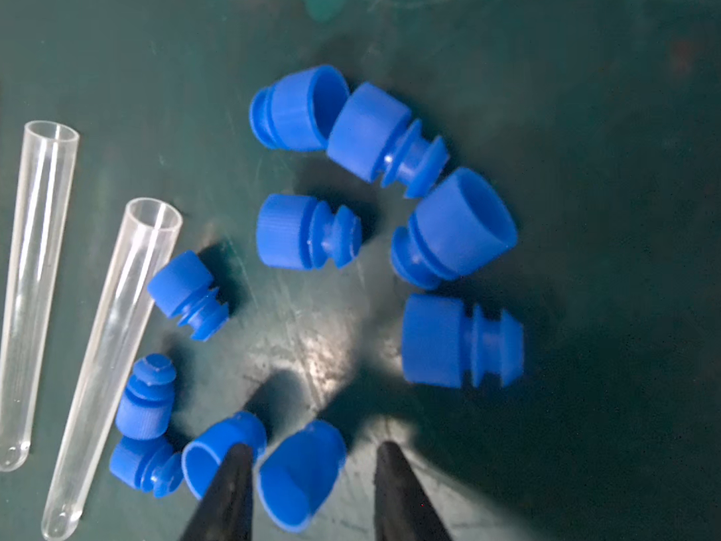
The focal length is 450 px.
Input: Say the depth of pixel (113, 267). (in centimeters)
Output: It's 14.2 cm away.
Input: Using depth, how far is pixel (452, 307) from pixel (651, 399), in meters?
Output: Roughly 0.037 m.
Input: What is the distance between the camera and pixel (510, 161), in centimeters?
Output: Roughly 8.8 cm from the viewpoint.
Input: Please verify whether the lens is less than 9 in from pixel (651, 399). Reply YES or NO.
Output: YES
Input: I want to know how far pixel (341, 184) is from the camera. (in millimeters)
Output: 103 mm.
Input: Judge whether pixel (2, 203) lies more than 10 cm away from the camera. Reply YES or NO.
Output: YES
